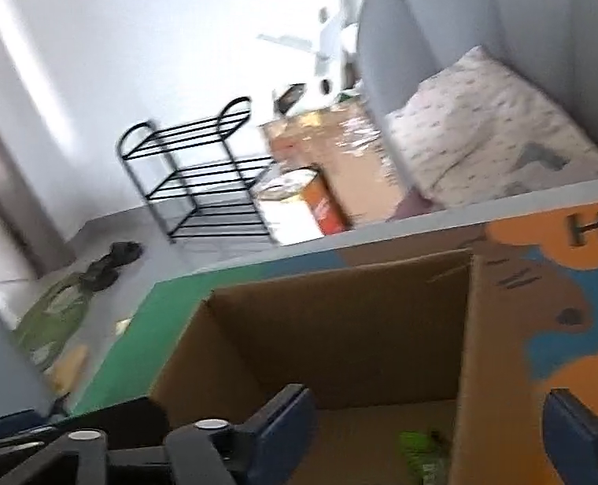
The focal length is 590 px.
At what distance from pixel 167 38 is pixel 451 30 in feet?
4.934

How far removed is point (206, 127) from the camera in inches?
90.40

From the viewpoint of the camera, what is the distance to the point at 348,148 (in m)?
1.786

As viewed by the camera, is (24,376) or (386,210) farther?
(386,210)

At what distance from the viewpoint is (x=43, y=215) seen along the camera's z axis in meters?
2.776

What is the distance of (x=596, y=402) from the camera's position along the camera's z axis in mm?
276

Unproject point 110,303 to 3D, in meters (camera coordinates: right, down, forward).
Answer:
(-0.774, 0.237, 2.302)

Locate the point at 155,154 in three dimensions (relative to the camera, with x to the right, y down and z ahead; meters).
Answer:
(-0.619, -0.370, 2.438)

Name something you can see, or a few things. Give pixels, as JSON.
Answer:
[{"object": "green snack packet", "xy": [422, 464]}]

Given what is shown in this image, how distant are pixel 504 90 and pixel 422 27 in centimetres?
18.4

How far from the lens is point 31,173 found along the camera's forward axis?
2.712m

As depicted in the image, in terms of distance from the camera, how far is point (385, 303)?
29.2 cm

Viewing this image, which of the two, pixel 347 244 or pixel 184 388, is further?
pixel 347 244

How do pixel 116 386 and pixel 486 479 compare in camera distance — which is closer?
pixel 486 479

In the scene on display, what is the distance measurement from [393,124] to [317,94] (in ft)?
3.426

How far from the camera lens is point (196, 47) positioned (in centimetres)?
211.7

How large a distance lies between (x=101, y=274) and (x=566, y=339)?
2.384 m

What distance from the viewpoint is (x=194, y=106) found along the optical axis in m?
2.286
